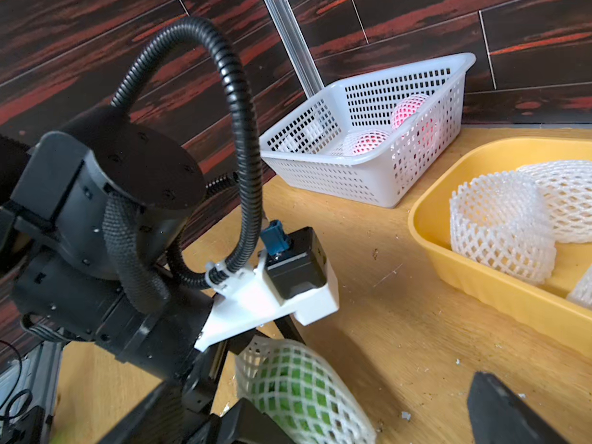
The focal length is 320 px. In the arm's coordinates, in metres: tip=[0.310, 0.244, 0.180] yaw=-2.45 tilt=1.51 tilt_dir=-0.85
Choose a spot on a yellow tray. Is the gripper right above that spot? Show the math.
Yellow tray: at (526, 309)
Spot straight below the gripper: below the image
Gap right in the image ≈ 0.099 m
Gap up in the image ≈ 0.109 m
Image right, in the arm's axes = (cos(yaw), sin(yaw)) = (cos(-2.45), sin(-2.45)) = (-0.770, -0.638)
Image up, in the arm's axes = (-sin(yaw), cos(yaw)) = (0.638, -0.770)
Move = gap right · image right + gap up · image up = 0.099 · (-0.770, -0.638) + 0.109 · (0.638, -0.770) = (-0.007, -0.147) m
Goal = tip + move = (0.310, 0.244) + (-0.007, -0.147) = (0.303, 0.097) m
Distance to move = √((-0.007)² + (-0.147)²) = 0.147 m
Lined up (within 0.02 m)? 0.147 ≥ 0.02, so no
